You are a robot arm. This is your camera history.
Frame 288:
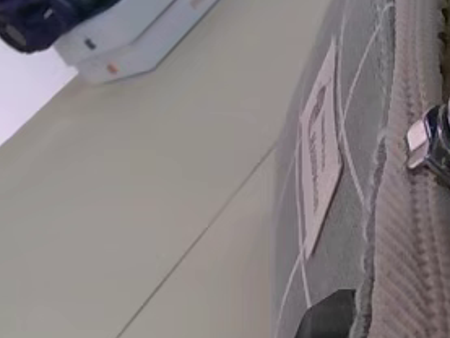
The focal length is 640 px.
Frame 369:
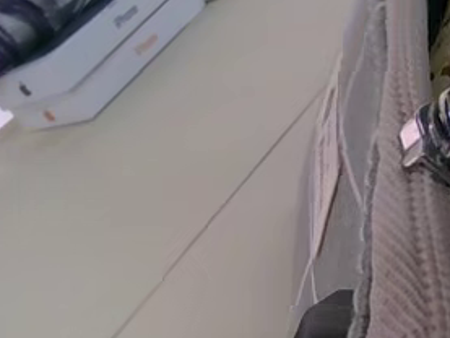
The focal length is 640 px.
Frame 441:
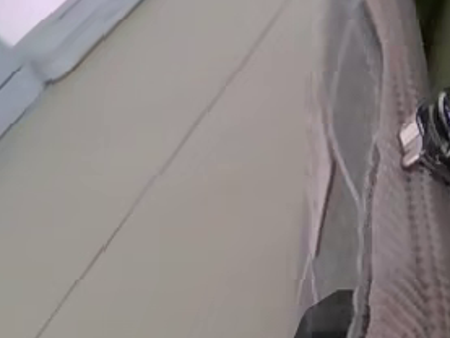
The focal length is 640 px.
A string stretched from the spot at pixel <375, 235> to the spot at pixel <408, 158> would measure 0.9 cm.
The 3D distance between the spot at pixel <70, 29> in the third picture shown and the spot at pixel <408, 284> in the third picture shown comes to 60.7 cm.
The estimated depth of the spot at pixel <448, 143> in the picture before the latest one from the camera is 6.7 cm.
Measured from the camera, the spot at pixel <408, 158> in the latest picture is 6.8 cm away.
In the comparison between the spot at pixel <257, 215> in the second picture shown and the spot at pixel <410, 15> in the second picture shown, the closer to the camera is the spot at pixel <410, 15> in the second picture shown.
